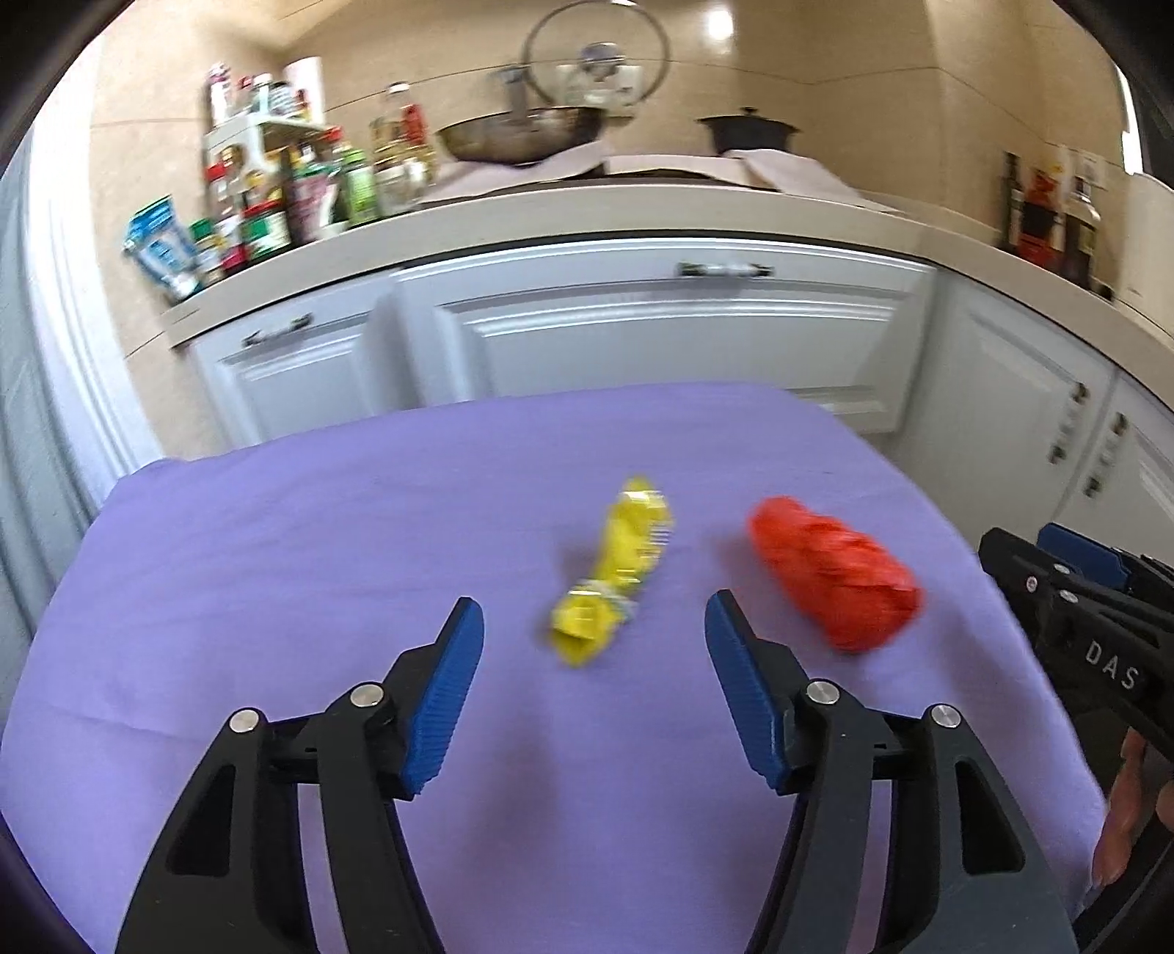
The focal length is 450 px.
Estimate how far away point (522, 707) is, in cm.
16.4
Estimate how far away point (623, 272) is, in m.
0.474
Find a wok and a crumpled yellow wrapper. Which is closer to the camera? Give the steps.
Wok: pixel (522, 133), depth ≈ 52.2 cm
Crumpled yellow wrapper: pixel (613, 577), depth ≈ 19.3 cm
Depths: 19.3 < 52.2
Answer: crumpled yellow wrapper
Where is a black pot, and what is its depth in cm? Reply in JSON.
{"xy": [749, 129], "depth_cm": 58.3}
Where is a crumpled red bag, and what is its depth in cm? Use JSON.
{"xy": [833, 569], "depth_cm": 15.9}
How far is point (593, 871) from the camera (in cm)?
11.1
